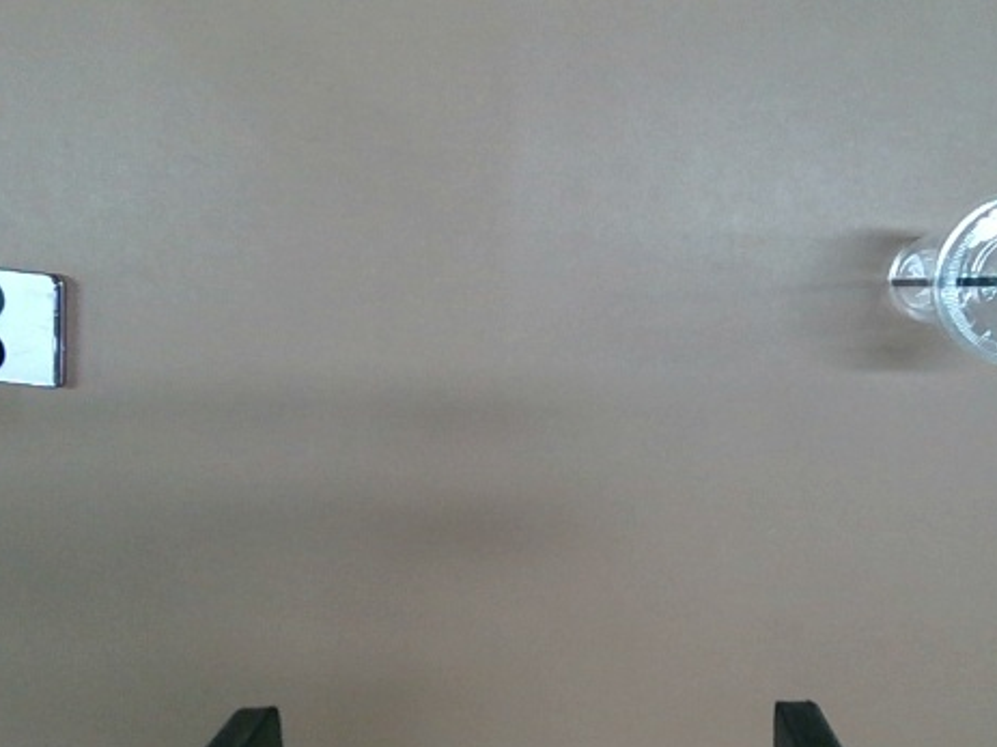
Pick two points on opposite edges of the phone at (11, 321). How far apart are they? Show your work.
Real size ~ 8.5 cm
Edges: (11, 270), (11, 382)
Size in pixels = 382 - 270 = 112 px
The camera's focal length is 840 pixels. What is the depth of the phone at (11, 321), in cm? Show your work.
Distance from the camera = focal length * real size / size in pixels = 840 * 8.5 / 112 = 63.8 cm
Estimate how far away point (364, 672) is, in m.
0.673
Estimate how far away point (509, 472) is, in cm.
64.4
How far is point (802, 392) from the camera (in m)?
0.626
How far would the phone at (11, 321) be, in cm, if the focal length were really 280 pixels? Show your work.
Distance from the camera = focal length * real size / size in pixels = 280 * 8.5 / 112 = 21.2 cm
